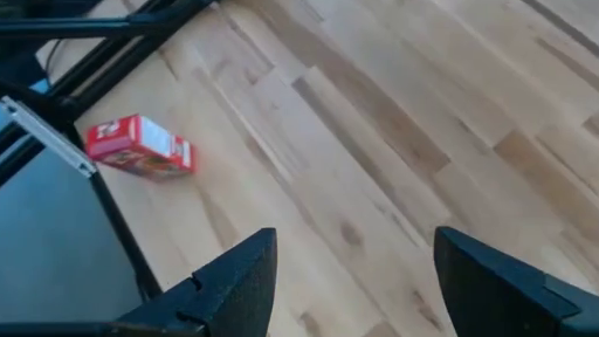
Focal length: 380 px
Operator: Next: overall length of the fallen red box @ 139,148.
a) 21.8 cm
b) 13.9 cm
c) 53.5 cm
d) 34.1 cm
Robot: b
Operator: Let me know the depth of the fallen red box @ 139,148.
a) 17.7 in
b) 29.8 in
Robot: a
